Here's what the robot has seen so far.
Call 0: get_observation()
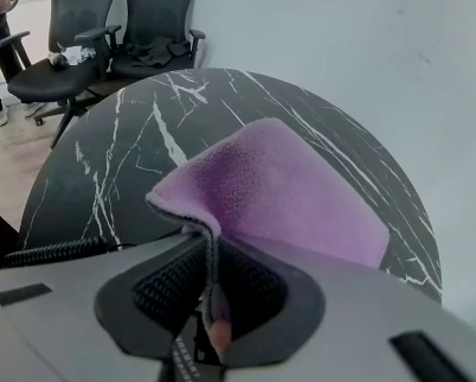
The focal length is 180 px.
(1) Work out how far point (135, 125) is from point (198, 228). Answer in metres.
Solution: 0.227
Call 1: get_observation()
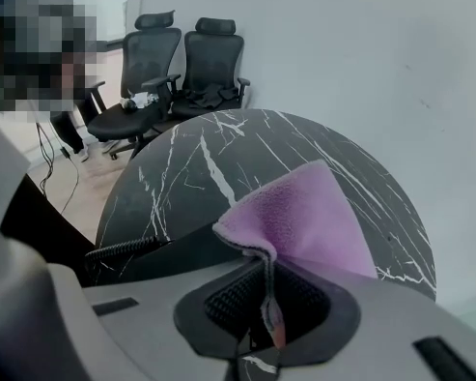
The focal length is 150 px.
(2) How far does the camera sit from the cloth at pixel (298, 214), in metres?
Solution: 0.102
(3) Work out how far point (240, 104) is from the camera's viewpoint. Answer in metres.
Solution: 1.131
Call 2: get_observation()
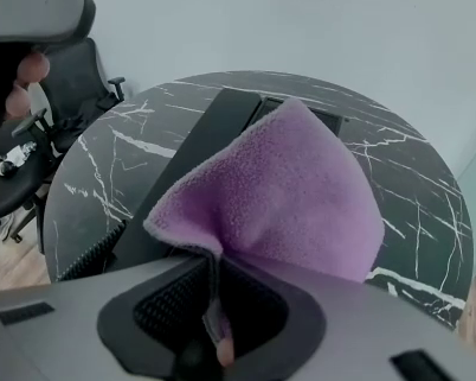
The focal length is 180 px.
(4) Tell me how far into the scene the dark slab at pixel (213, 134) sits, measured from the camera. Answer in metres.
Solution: 0.144
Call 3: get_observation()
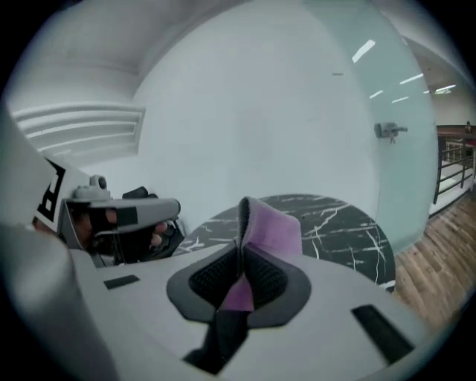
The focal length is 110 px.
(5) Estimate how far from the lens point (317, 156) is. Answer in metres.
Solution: 0.605
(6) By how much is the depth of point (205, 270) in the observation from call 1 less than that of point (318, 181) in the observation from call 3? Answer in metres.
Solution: 0.560
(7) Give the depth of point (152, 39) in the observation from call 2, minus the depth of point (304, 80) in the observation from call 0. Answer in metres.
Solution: 0.091
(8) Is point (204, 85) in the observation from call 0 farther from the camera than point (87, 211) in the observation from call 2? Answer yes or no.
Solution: yes
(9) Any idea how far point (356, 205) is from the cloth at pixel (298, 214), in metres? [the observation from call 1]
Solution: 0.265
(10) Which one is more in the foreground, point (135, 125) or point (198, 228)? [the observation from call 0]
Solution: point (198, 228)
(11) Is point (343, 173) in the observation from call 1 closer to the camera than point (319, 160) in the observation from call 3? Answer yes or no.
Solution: yes
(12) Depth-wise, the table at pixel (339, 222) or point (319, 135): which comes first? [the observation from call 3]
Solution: table at pixel (339, 222)
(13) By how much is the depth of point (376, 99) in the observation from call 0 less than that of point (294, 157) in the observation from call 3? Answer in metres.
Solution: 0.212
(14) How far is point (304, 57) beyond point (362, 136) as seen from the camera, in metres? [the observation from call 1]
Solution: 0.125
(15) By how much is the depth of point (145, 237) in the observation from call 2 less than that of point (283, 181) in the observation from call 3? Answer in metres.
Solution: 0.606
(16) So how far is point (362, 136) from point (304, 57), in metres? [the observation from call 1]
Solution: 0.550
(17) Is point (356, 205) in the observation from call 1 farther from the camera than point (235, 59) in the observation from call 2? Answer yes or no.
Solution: no
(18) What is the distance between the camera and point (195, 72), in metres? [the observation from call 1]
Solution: 1.099
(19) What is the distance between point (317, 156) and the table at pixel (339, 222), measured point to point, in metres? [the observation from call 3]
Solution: 0.456
